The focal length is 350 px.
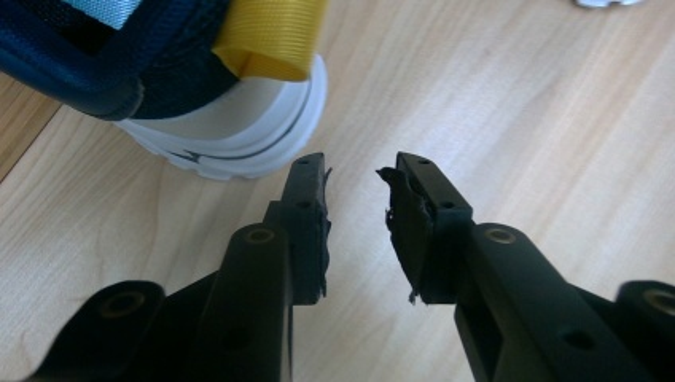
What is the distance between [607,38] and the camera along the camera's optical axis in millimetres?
178

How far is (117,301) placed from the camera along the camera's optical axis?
0.195 ft

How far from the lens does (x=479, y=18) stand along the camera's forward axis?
171 millimetres

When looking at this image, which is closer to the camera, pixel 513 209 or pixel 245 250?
pixel 245 250

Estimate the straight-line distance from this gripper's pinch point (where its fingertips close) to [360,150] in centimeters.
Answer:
5.9

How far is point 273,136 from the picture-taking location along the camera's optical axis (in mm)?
142

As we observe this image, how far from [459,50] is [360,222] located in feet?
0.32

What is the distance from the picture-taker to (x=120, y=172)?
0.15 meters

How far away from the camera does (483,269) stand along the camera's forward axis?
7.0 cm

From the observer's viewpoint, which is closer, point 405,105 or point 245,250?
point 245,250

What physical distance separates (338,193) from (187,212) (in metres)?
0.07

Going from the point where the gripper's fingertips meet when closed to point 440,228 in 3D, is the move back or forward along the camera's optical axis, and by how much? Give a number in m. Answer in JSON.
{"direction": "back", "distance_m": 0.027}

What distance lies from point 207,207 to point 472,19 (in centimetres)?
15.7

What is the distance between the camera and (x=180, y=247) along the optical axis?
156 millimetres

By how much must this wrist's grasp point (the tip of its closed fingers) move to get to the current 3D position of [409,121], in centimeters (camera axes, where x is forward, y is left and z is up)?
(5.9, -3.0, 2.9)

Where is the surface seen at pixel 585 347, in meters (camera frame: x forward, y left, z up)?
(0.052, -0.037, -0.024)

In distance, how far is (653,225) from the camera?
17.9 centimetres

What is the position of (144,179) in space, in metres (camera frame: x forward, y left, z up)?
(0.155, 0.087, 0.006)

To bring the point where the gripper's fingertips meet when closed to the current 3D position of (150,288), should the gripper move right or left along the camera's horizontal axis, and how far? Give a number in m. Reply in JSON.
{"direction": "left", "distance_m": 0.039}

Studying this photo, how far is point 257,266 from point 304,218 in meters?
0.02

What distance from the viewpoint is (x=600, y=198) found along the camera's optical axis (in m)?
0.18

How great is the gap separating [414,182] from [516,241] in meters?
0.03

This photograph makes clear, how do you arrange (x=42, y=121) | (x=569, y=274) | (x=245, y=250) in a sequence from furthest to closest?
1. (x=569, y=274)
2. (x=42, y=121)
3. (x=245, y=250)

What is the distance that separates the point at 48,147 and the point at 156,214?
0.06 metres

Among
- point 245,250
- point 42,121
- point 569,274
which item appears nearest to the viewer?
point 245,250

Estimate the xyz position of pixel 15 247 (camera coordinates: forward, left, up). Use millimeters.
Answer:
(149, 140, -24)

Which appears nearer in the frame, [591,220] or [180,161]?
[180,161]
